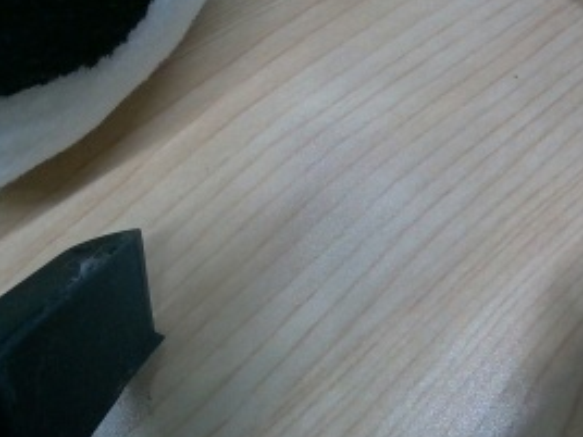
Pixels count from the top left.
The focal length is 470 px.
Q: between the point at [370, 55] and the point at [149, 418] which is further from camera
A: The point at [370, 55].
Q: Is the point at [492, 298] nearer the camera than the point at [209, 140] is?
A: Yes.
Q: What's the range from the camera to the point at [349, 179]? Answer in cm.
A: ~11.1 centimeters.
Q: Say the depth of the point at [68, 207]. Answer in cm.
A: ~11.3 centimeters.
